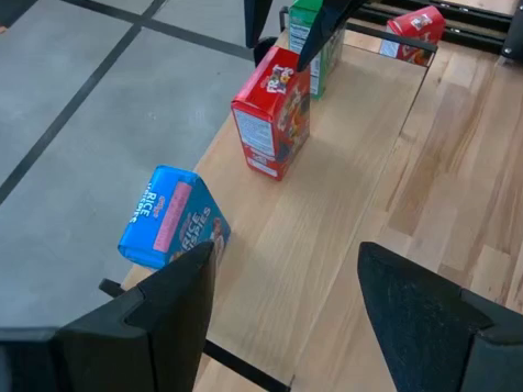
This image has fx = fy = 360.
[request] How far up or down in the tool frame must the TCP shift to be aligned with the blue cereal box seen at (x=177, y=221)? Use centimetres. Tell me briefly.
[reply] It's 5.0 cm down in the gripper's frame.
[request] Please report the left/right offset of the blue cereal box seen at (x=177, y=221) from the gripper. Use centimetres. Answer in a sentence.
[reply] Laterally, the blue cereal box seen at (x=177, y=221) lies away from the gripper tips by 7.0 cm to the left.
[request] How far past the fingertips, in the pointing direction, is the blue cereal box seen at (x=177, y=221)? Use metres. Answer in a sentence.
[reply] Only counting the approach direction, the blue cereal box seen at (x=177, y=221) is forward of the fingertip plane by 0.142 m.
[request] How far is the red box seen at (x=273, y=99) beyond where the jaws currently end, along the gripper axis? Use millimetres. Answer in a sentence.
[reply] Counting only the direction the gripper points, the red box seen at (x=273, y=99) is ahead of the jaw tips by 206 mm.
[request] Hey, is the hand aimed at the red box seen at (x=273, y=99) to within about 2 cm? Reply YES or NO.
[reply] NO
